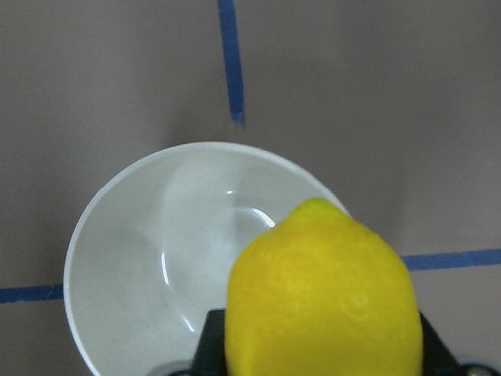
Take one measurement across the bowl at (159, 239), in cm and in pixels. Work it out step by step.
Actual span ≈ 13.8 cm
Edge pixels: (76, 344), (270, 153)
Span in the image = √((270 − 76)² + (344 − 153)²) = 272 px
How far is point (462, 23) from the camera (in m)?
0.27
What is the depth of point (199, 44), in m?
0.28
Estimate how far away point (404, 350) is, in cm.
12.2
